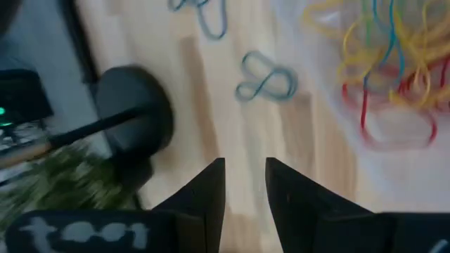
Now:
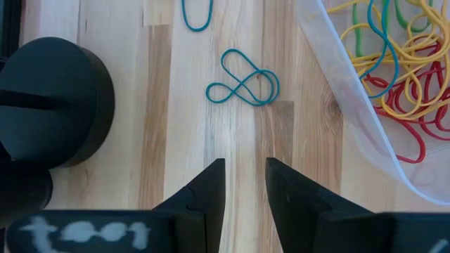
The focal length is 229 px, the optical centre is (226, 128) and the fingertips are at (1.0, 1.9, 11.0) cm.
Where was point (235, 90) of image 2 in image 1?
[259, 89]
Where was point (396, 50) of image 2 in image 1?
[403, 46]
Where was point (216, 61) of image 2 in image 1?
[238, 63]
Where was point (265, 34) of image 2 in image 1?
[276, 33]
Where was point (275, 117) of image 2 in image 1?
[296, 109]
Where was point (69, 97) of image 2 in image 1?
[143, 109]
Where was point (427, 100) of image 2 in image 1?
[443, 84]
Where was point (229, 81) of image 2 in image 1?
[253, 81]
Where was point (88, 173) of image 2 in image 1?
[171, 156]
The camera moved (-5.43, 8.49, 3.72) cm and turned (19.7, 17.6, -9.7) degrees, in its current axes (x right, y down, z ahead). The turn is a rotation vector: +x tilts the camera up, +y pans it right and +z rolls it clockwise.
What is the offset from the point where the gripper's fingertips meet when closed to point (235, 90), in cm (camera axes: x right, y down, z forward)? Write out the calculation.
In image 1: (259, 89)
Lens distortion: small
Without the rotation = (259, 89) rotated by (-19.7, -17.6, 9.7) degrees = (187, 169)
Shift in y = 169 - 90 = 79 px
Pixels from centre = 169 - 128 = 41 px
Depth = (focal length * move down - pixels from centre * move ahead) / shift = (229 * 8.49 - 41 * 3.72) / 79 = (1944.21 - 152.52) / 79 = 1791.69 / 79 = 22.7 cm
Right of the camera = (x - centre x) * depth / focal length = (235 - 226) * 22.7 / 229 = 0.9 cm
Down from the camera = (y - centre y) * depth / focal length = (90 - 128) * 22.7 / 229 = -3.8 cm
From the fingertips = (right, down, depth) - fingertips = (0.9, -3.8, 22.7) - (1.0, 1.9, 11.0) = (-0.1, -5.7, 11.7) cm
Between the fingers? no
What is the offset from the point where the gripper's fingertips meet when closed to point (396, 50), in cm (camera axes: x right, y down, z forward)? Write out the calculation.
In image 1: (403, 46)
Lens distortion: small
Without the rotation = (403, 46) rotated by (-19.7, -17.6, 9.7) degrees = (308, 154)
Shift in y = 154 - 50 = 104 px
Pixels from centre = 154 - 128 = 26 px
Depth = (focal length * move down - pixels from centre * move ahead) / shift = (229 * 8.49 - 26 * 3.72) / 104 = (1944.21 - 96.72) / 104 = 1847.49 / 104 = 17.8 cm
Right of the camera: about 13.5 cm
Down from the camera: about -6.1 cm
From the fingertips = (right, down, depth) - fingertips = (13.5, -6.1, 17.8) - (1.0, 1.9, 11.0) = (12.5, -8.0, 6.8) cm
Between the fingers? no
